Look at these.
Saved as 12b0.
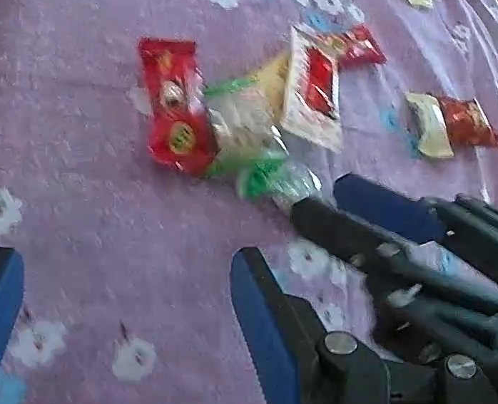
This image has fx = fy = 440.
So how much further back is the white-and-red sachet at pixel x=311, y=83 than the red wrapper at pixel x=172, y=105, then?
Roughly 4.8 cm.

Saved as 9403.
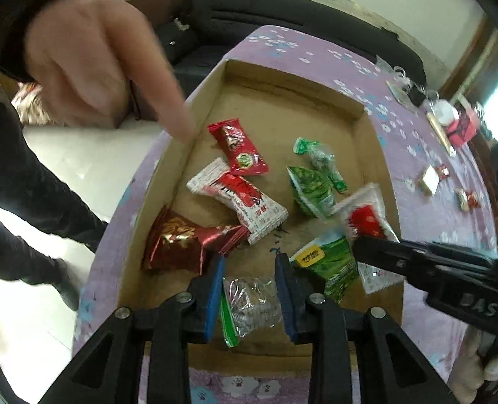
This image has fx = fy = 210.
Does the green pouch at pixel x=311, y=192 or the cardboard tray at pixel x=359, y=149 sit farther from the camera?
The cardboard tray, I'd say.

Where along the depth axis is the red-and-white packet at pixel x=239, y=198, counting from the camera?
14.2 cm or so.

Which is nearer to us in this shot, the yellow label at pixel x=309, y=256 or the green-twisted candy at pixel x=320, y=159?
Closer: the yellow label

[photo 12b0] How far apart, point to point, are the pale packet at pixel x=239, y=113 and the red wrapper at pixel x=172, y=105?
roughly 3.4 cm

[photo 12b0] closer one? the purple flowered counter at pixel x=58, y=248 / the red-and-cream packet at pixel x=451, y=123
That would be the purple flowered counter.

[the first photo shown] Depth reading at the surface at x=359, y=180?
Around 20.9 cm.

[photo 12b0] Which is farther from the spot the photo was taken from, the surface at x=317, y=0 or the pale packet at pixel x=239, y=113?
The surface at x=317, y=0 lies farther out.

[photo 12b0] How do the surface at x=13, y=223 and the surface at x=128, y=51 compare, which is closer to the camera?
The nearer one is the surface at x=13, y=223.

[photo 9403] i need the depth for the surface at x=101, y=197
The surface at x=101, y=197 sits about 90.9 cm away.

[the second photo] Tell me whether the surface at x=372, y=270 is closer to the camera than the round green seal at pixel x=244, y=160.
yes

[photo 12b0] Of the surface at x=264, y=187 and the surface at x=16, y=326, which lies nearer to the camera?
The surface at x=16, y=326 is nearer.

